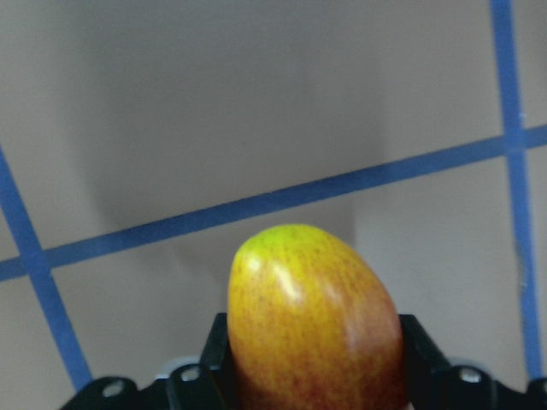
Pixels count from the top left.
From the camera's viewpoint, the farther of the surface at (x=432, y=16) and the surface at (x=281, y=369) is the surface at (x=432, y=16).
As far as I can tell, the surface at (x=208, y=372) is 112 mm from the camera.
For the surface at (x=361, y=327) versus the surface at (x=121, y=126), closer to the camera is the surface at (x=361, y=327).
In camera coordinates, the surface at (x=294, y=327) has a depth of 124 mm.
